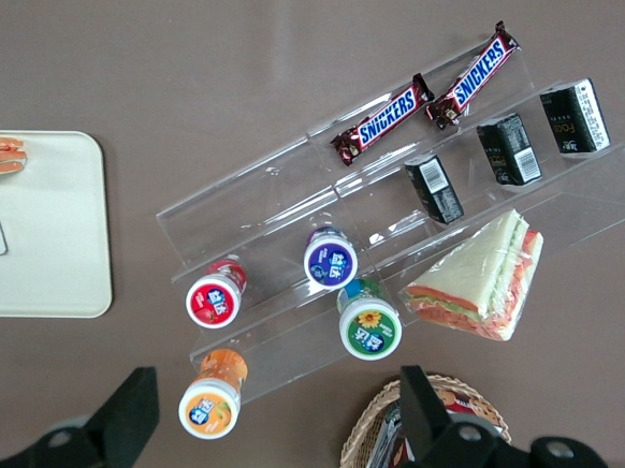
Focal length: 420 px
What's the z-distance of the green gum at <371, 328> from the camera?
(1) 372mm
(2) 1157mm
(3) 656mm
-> (1) 372mm
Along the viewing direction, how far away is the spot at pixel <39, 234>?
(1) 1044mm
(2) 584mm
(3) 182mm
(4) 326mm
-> (2) 584mm
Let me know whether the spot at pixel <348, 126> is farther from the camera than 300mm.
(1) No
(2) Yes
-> (2) Yes
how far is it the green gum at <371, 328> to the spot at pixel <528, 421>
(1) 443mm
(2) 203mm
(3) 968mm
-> (1) 443mm
